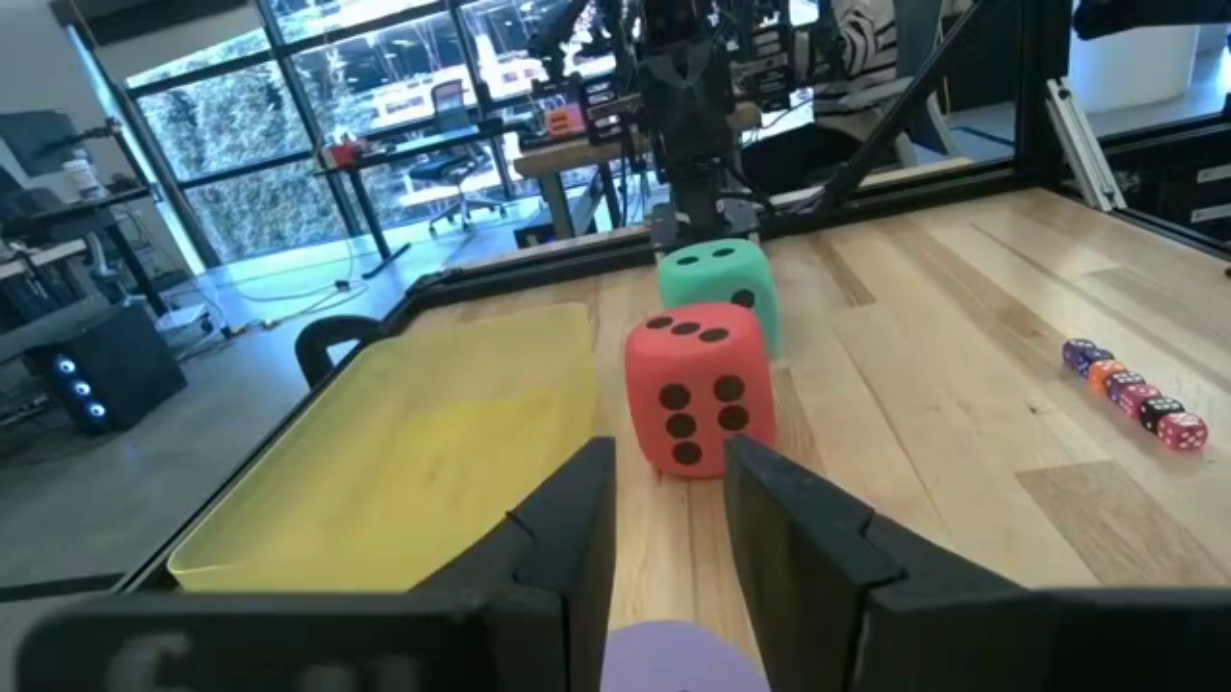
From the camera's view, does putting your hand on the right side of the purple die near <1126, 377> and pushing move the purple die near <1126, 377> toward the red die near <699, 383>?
Yes.
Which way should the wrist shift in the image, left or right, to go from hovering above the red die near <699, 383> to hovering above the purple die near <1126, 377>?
Right.
